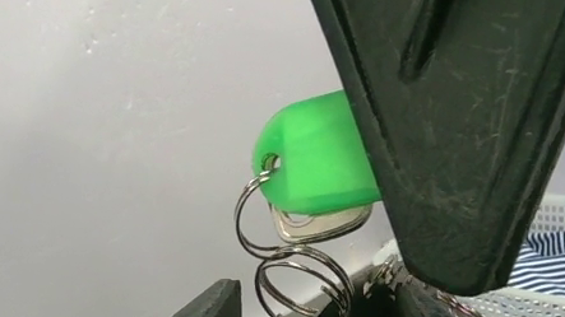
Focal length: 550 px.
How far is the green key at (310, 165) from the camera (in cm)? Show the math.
Actual size ≈ 2.2 cm
Endpoints: (290, 106), (327, 213)
Size in pixels = √((327 - 290)² + (213 - 106)²) = 113 px
Depth = focal length × actual size / size in pixels = 550 × 2.2 / 113 = 10.7 cm
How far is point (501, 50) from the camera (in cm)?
8.1
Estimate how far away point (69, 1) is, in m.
0.668
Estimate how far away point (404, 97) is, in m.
0.087
